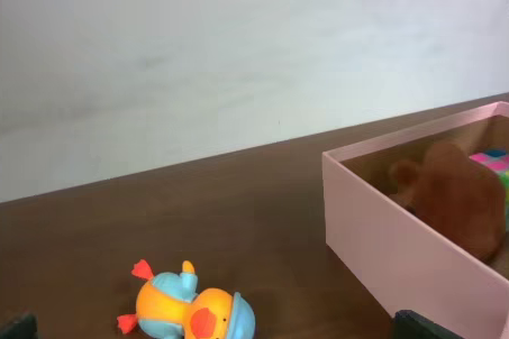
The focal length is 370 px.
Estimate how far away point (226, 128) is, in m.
0.598
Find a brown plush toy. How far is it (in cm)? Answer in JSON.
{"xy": [451, 191], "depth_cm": 27.9}
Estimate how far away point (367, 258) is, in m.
0.298
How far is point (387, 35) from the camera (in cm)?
55.6
